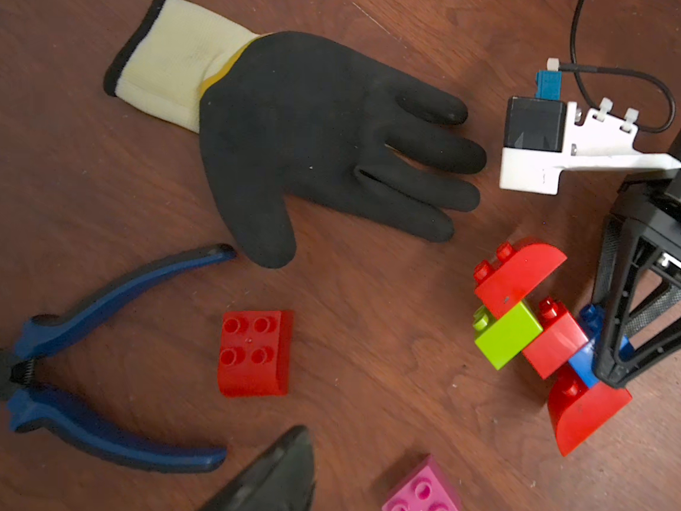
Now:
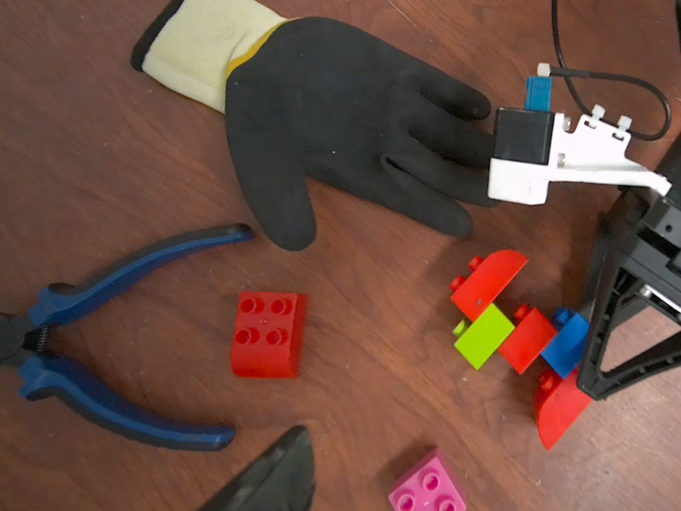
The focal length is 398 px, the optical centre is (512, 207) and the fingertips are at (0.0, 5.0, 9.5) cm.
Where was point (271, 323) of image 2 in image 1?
[256, 341]
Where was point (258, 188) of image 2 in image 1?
[235, 207]
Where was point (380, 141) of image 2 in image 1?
[355, 153]
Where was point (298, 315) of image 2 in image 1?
[283, 332]
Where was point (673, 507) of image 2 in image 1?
[669, 501]
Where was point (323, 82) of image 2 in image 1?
[297, 96]
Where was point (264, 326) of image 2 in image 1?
[249, 345]
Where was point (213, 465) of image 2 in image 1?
[206, 485]
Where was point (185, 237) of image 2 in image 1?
[167, 260]
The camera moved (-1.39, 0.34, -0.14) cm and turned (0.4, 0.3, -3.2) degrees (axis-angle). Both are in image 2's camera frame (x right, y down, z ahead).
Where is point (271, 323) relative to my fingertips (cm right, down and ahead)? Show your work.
In image 1: (256, 341)
Lens distortion: small
With the camera's turn undone = (256, 341) rotated by (-0.4, -0.3, 3.2) degrees = (245, 330)
Disparity in x = 245 - 271 = -26 px
Pixels from centre = 245 - 512 = -267 px
Depth = (focal length · move right - pixels from centre · move ahead) / disparity = (398 · (-1.39) - (-267) · (-0.14)) / (-26) = (-553.22 - 37.38) / (-26) = -590.6 / (-26) = 22.7 cm
Right of the camera ≈ -13.8 cm
Down from the camera ≈ 6.2 cm
Offset = (right, down, depth) - fingertips = (-13.8, 6.2, 22.7) - (0.0, 5.0, 9.5) = (-13.8, 1.2, 13.2) cm
Between the fingers? no
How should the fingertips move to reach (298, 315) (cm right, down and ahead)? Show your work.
In image 1: (283, 332)
Lens distortion: small
With the camera's turn undone = (283, 332) rotated by (-0.4, -0.3, 3.2) degrees = (273, 322)
Disparity in x = 273 - 298 = -25 px
Pixels from centre = 273 - 512 = -239 px
Depth = (focal length · move right - pixels from centre · move ahead) / disparity = (398 · (-1.39) - (-239) · (-0.14)) / (-25) = (-553.22 - 33.46) / (-25) = -586.68 / (-25) = 23.5 cm
Right of the camera ≈ -12.7 cm
Down from the camera ≈ 6.0 cm
Offset = (right, down, depth) - fingertips = (-12.7, 6.0, 23.5) - (0.0, 5.0, 9.5) = (-12.7, 1.0, 14.0) cm
Between the fingers? no
